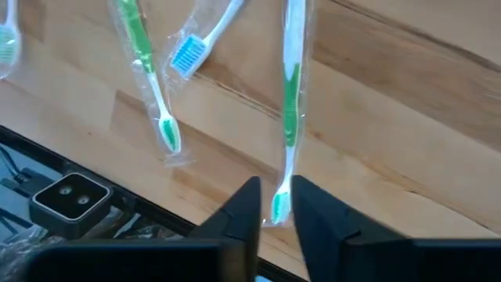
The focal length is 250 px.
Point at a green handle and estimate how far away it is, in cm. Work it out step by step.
Position in the image: (291, 84)
Edge pixels: (289, 146), (292, 76)
Size in the image = √((292 - 289)² + (146 - 76)²) = 70 px
Real size ≈ 5.2 cm
Depth = focal length · real size / size in the image = 250 · 5.2 / 70 = 18.6 cm
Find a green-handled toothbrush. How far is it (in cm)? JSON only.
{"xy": [294, 30], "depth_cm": 16.4}
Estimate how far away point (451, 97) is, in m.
0.165
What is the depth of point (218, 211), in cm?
7.2
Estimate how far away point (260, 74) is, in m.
0.183
